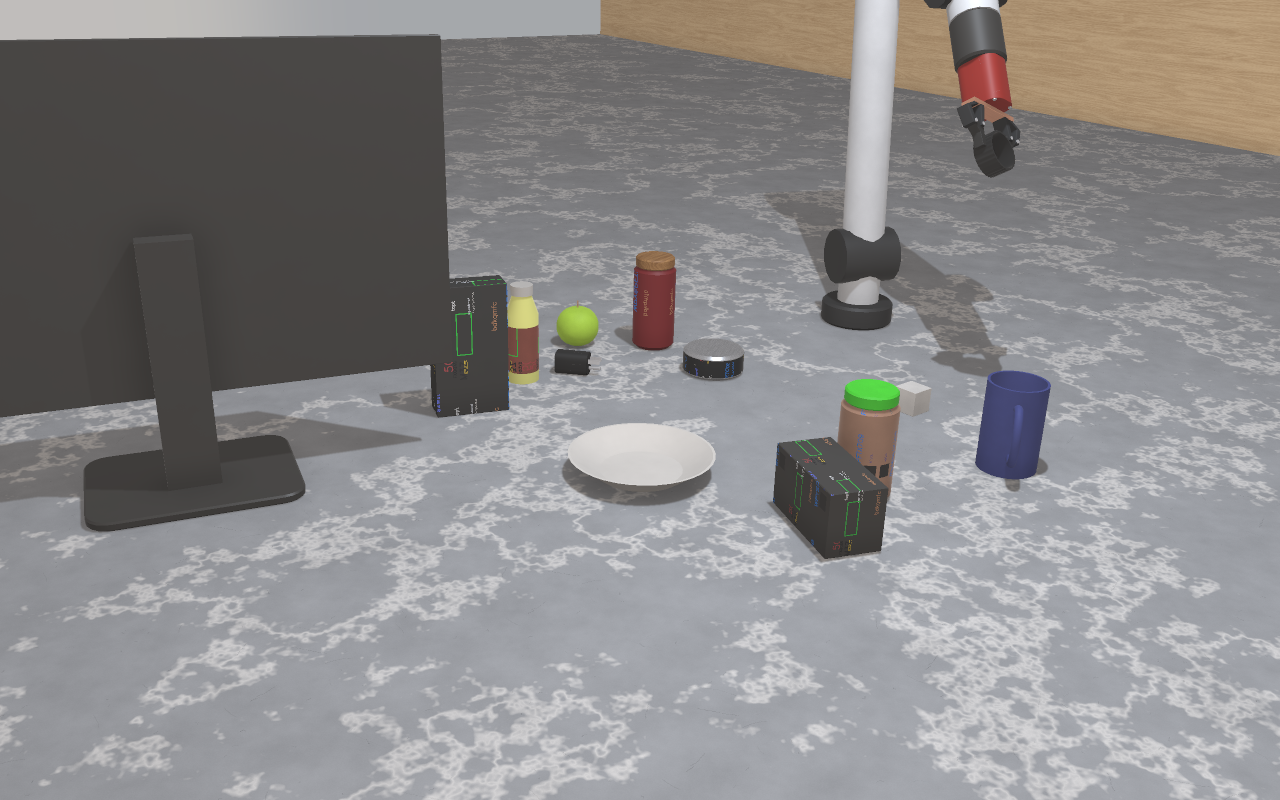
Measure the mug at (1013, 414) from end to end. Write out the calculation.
True span ≈ 12.8 cm
Edges: (1003, 477), (1020, 371)
Span in pixels = √((1020 − 1003)² + (477 − 371)²) = 107 px
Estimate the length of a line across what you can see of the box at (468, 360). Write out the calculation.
True span ≈ 17.5 cm
Edges: (467, 277), (470, 413)
Span in pixels = √((470 − 467)² + (413 − 277)²) = 136 px
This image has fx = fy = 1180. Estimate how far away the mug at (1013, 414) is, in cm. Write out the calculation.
Depth = focal length × true span ÷ span in pixels = 1180 × 12.8 ÷ 107 = 141.2 cm
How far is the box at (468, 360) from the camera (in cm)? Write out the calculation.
Depth = focal length × true span ÷ span in pixels = 1180 × 17.5 ÷ 136 = 151.8 cm
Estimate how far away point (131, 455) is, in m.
1.338
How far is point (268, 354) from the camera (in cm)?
127.7
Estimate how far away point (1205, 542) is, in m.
1.235
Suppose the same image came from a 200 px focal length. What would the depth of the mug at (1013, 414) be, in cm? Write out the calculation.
Depth = focal length × true span ÷ span in pixels = 200 × 12.8 ÷ 107 = 23.9 cm
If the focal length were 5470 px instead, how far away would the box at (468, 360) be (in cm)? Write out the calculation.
Depth = focal length × true span ÷ span in pixels = 5470 × 17.5 ÷ 136 = 703.9 cm
